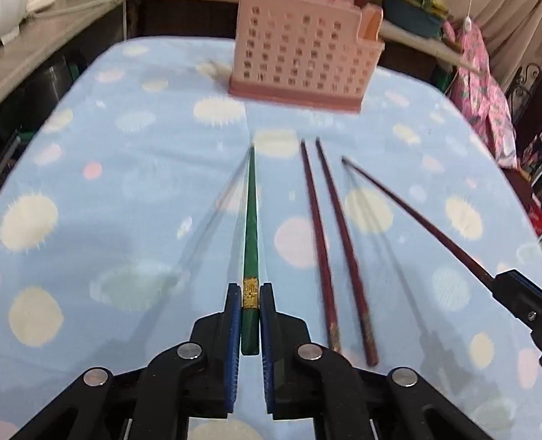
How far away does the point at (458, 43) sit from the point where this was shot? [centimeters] 91.1 centimeters
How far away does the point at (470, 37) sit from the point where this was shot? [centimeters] 87.8 centimeters
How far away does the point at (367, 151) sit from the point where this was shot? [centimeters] 34.4 centimeters
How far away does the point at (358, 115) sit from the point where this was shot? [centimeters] 39.4 centimeters
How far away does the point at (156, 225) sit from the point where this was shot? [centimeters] 23.3 centimeters
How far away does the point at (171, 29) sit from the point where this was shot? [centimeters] 76.1 centimeters
